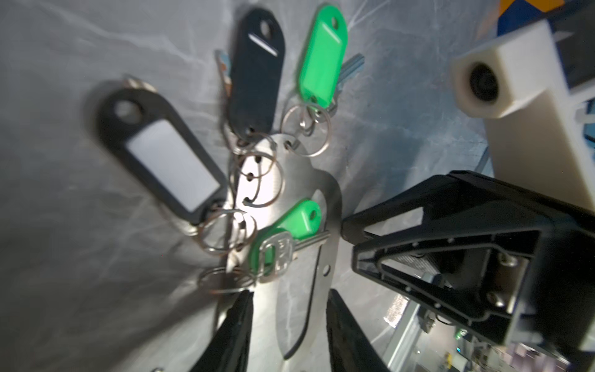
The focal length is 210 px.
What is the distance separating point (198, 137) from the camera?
0.080 metres

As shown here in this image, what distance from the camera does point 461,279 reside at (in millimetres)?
115

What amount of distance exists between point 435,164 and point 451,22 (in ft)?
0.425

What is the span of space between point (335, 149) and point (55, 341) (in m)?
0.136

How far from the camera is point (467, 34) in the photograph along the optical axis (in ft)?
0.735

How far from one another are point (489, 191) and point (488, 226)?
35 millimetres

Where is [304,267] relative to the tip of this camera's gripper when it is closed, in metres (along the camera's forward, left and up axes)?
(0.037, -0.010, 0.001)

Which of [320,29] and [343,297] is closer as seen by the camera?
[320,29]

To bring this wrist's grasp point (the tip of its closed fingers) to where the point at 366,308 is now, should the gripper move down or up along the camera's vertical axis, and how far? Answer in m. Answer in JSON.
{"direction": "down", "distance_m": 0.061}

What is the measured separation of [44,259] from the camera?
6.0cm

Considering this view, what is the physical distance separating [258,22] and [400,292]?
14.5 cm

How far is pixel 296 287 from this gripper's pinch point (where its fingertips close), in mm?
38

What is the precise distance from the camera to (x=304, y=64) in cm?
10.1

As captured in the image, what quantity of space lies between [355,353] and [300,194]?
0.071m

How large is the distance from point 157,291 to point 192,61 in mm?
81

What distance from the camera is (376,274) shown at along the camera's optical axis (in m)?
0.120

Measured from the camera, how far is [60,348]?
6.6 centimetres

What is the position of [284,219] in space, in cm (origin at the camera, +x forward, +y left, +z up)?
(11.0, 0.3, -1.9)

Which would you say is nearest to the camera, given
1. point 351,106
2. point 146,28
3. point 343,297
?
point 146,28

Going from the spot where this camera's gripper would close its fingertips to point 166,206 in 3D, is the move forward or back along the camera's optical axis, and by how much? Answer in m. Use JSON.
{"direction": "back", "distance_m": 0.018}

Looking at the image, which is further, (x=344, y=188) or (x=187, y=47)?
(x=344, y=188)

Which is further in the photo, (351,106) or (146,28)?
(351,106)

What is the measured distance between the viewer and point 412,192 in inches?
5.65

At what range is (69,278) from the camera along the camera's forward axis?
6.4 cm

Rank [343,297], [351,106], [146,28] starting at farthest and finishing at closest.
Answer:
[343,297]
[351,106]
[146,28]

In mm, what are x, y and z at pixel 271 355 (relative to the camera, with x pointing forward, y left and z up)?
(127, 11, -99)

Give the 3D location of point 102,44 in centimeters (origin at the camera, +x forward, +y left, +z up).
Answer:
(6.0, 5.4, 3.7)
